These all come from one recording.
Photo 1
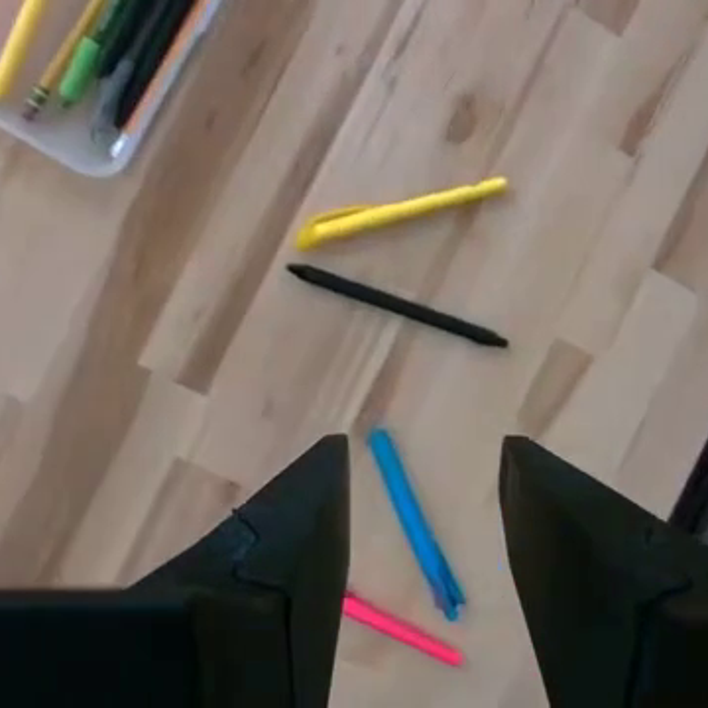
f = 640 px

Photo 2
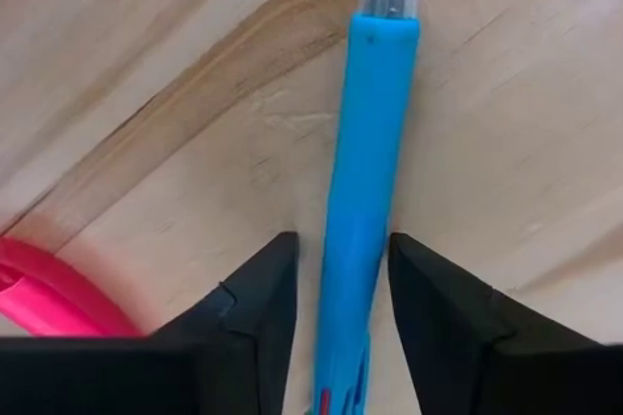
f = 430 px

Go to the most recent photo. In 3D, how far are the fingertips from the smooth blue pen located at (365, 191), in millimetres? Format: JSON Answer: {"result_mm": 27}
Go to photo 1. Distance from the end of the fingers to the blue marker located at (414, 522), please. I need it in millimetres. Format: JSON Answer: {"result_mm": 300}
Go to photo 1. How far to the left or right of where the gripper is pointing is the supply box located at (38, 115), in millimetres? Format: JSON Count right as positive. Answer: {"right_mm": -199}
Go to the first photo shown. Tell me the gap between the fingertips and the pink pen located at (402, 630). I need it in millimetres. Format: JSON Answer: {"result_mm": 334}
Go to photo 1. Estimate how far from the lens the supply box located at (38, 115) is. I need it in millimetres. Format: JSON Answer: {"result_mm": 352}
